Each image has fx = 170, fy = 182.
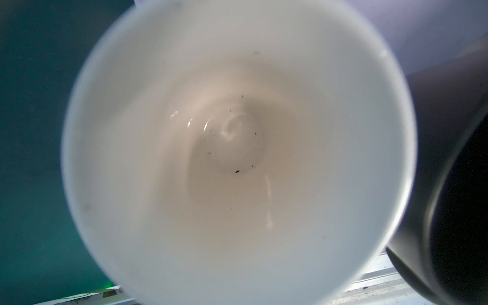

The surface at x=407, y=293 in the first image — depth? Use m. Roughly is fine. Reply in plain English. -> It's roughly 0.20 metres from the lens.
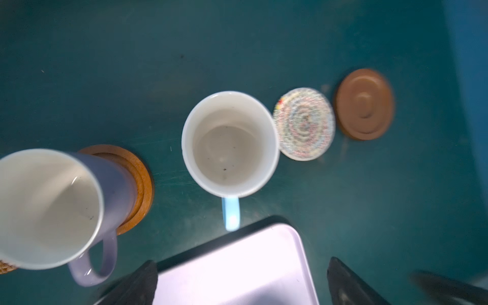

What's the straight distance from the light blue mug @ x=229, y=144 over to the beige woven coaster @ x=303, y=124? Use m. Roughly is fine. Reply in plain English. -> Around 0.12 metres, point to point.
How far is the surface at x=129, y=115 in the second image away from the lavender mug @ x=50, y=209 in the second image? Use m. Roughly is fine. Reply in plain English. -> approx 0.12 metres
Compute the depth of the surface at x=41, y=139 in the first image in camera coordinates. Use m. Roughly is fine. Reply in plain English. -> Depth: 0.13 metres.
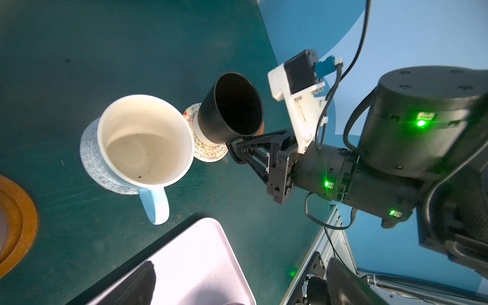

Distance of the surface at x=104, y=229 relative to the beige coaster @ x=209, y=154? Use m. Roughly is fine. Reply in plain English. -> Approximately 0.18 metres.
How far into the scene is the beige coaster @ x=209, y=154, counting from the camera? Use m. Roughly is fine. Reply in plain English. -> 0.32 metres.
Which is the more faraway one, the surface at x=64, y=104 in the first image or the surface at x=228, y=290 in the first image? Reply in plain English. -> The surface at x=64, y=104 in the first image is the farther one.
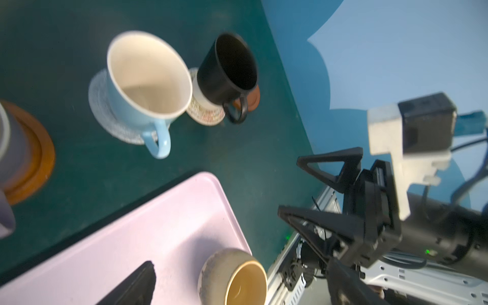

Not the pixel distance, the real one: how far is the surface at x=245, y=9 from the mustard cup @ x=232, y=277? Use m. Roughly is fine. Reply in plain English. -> My estimate is 0.59 metres.
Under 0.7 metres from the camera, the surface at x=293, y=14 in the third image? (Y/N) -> Y
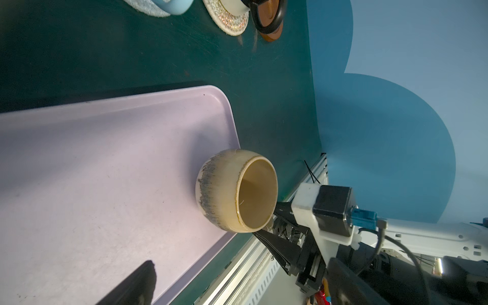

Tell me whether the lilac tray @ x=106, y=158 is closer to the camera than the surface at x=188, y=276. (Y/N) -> Y
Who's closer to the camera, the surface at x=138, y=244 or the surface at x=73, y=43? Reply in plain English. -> Going with the surface at x=73, y=43.
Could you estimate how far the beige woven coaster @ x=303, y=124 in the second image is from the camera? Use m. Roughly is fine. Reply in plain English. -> Roughly 0.27 metres from the viewpoint.
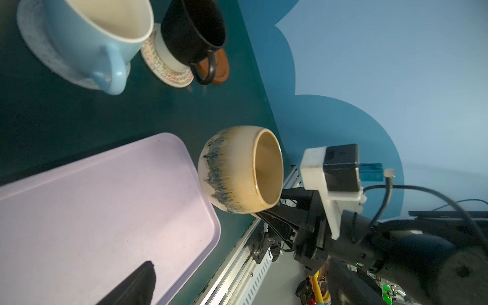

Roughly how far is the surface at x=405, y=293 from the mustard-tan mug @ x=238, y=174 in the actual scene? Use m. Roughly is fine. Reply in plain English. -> Around 0.18 metres, point to point.
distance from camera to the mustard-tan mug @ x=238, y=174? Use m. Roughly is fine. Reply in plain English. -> It's 0.17 metres away.
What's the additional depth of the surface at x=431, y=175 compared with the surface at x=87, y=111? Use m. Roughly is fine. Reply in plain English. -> The gap is 0.28 metres.
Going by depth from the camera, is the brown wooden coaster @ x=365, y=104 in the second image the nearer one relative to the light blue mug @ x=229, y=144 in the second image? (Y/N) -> N
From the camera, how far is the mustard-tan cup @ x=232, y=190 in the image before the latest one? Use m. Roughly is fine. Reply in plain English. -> I'd estimate 0.18 metres.
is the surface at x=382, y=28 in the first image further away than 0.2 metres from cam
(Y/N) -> N
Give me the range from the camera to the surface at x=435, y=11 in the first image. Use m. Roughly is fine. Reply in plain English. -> I'd say 0.12 metres.
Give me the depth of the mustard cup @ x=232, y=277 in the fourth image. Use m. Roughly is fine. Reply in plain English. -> Roughly 0.24 metres from the viewpoint.
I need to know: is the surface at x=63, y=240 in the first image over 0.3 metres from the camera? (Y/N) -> N
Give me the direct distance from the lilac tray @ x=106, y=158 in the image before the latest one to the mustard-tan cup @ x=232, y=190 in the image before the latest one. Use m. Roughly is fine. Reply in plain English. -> It's about 0.13 metres.
